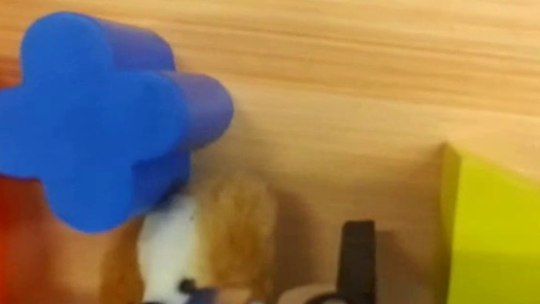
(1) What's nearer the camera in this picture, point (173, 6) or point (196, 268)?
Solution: point (196, 268)
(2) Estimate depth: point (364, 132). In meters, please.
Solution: about 0.183 m
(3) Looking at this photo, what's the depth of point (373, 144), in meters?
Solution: about 0.183 m
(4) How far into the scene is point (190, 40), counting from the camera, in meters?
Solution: about 0.190 m
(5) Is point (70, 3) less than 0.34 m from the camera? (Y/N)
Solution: Y
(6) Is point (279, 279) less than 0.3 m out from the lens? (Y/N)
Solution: Y
